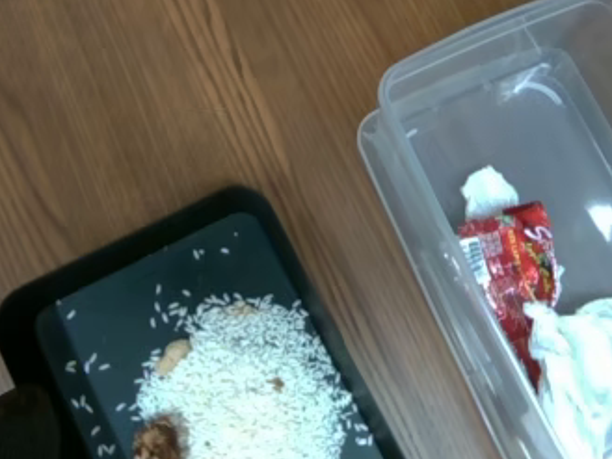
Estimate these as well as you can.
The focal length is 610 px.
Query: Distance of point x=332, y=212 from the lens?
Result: 44.4 cm
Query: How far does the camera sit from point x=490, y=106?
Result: 46.1 cm
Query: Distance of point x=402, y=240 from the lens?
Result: 44.3 cm
